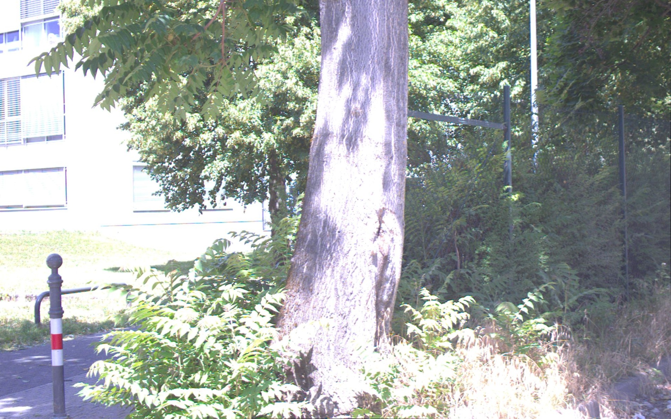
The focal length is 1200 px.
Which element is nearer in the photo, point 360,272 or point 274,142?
point 360,272

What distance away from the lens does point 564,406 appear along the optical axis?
22.3ft

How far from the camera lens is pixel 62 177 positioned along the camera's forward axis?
3877 centimetres

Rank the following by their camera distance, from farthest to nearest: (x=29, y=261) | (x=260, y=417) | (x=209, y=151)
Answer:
(x=29, y=261) → (x=209, y=151) → (x=260, y=417)

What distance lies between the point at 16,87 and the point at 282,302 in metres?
36.0

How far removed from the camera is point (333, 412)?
596 cm

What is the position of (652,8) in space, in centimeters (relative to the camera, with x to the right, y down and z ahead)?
(436, -267, 1638)

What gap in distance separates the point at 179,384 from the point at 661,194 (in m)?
6.44

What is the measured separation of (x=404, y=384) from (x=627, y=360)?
274 cm

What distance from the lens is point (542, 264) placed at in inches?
356

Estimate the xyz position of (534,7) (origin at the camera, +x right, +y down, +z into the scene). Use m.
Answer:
(3.50, -3.41, 20.80)

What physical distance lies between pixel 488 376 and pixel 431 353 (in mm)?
340

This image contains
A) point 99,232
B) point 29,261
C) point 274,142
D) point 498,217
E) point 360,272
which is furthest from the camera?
point 99,232

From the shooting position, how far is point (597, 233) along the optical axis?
10074mm

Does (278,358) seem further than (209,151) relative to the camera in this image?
No

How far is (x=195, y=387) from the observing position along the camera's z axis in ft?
19.6

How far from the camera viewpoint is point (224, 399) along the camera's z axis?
5698 millimetres

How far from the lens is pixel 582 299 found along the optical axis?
8.80 metres

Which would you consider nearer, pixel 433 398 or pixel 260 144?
pixel 433 398

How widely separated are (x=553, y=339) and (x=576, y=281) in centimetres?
58

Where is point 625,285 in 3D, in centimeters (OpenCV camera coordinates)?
(271, 74, 1108)

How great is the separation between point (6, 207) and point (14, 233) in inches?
276

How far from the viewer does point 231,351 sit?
19.5 feet
